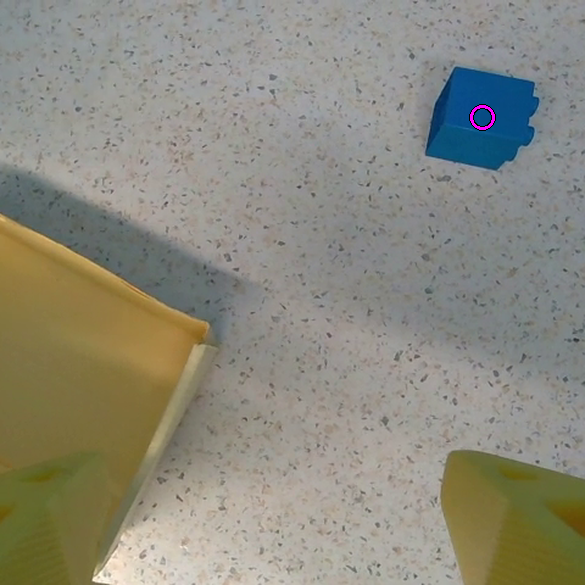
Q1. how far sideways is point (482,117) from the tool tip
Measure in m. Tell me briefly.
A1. About 0.098 m right.

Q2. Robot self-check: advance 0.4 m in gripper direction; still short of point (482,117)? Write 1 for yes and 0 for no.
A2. 0

